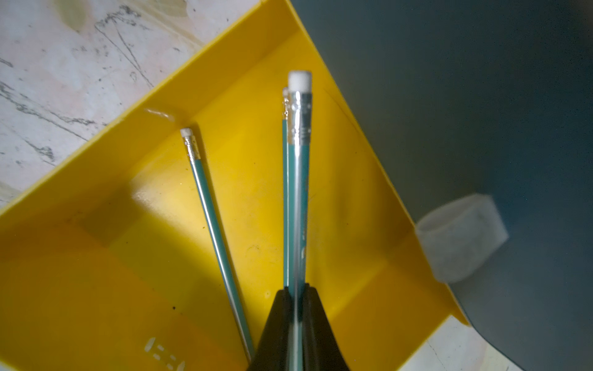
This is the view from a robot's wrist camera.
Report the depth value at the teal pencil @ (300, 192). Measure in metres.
~0.072 meters.
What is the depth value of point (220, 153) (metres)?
~0.140 meters.
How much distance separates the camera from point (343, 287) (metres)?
~0.174 meters.
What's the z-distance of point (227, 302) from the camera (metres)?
~0.154 meters.
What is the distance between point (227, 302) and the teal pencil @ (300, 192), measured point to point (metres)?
~0.126 meters.
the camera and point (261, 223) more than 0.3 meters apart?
No.
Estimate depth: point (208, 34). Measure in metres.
~0.136 meters.
